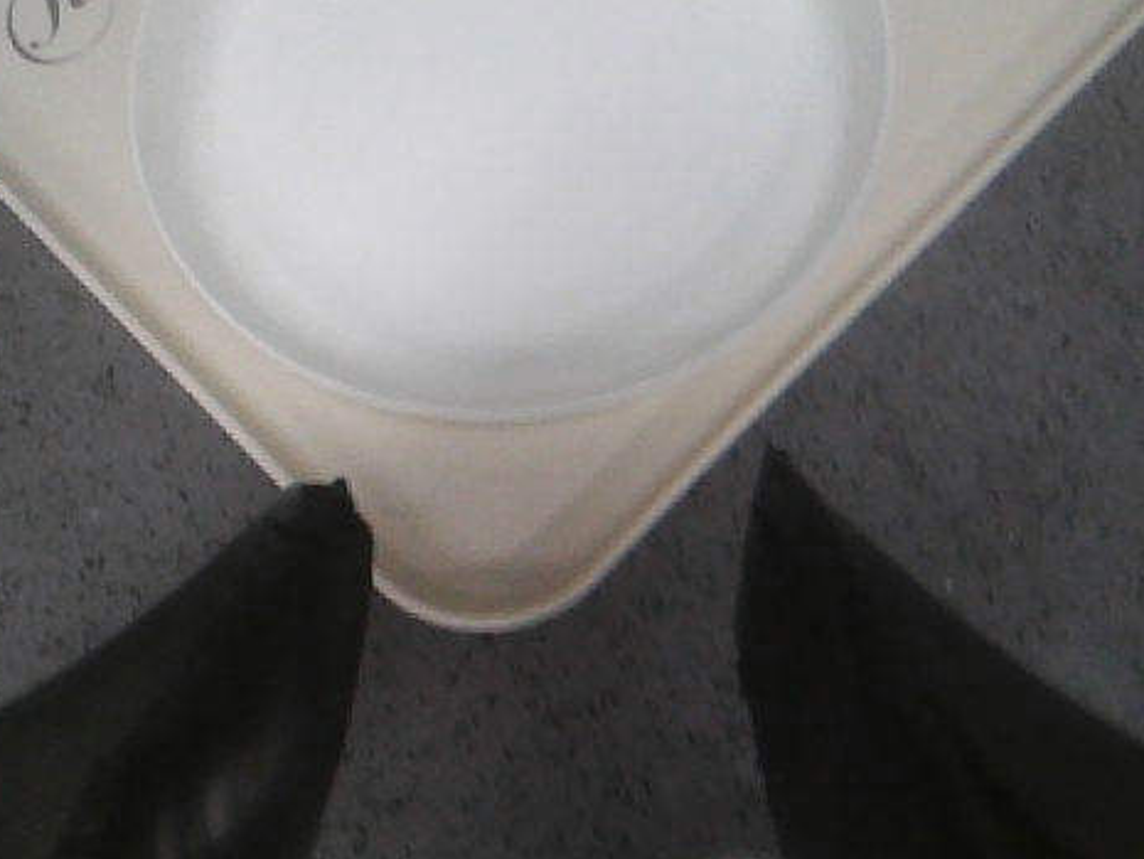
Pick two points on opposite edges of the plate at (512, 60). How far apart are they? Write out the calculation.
Physical span ≈ 18.4 cm
Edge pixels: (131, 89), (886, 89)
Apparent span = 886 - 131 = 755 px
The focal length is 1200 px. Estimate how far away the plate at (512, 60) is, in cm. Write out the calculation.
Depth = focal length × physical span / apparent span = 1200 × 18.4 / 755 = 29.2 cm
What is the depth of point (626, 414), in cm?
28.1
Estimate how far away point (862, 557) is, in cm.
10.1
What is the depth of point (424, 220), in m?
0.298
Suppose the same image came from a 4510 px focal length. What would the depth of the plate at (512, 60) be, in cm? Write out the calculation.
Depth = focal length × physical span / apparent span = 4510 × 18.4 / 755 = 109.9 cm
